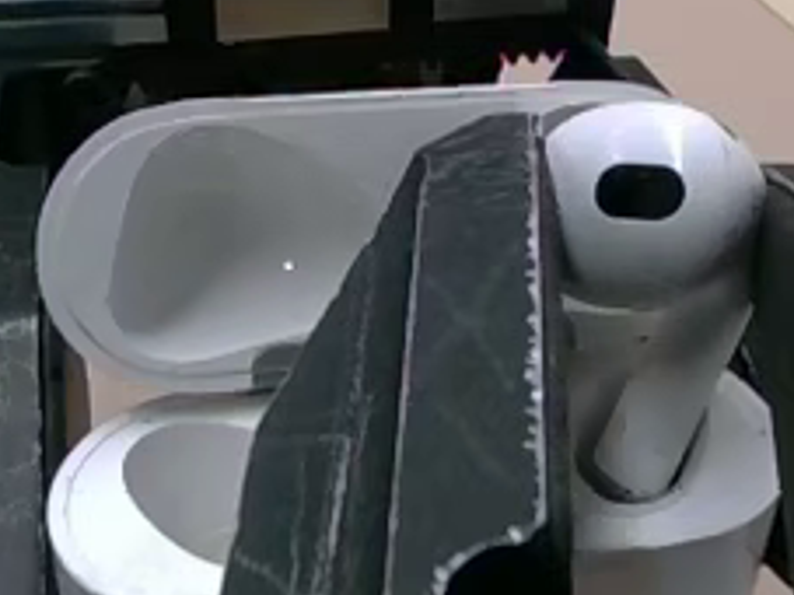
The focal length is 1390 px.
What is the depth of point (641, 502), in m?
0.099
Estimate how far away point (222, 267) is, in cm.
11.8
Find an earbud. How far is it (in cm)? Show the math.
Pixel: (659, 194)
Edge pixels: (650, 104), (685, 452)
Apparent size = sqrt((685 - 650)^2 + (452 - 104)^2) = 350 px
Physical size ≈ 2.6 cm
Depth = focal length * physical size / apparent size = 1390 * 2.6 / 350 = 10.3 cm
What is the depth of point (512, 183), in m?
0.084
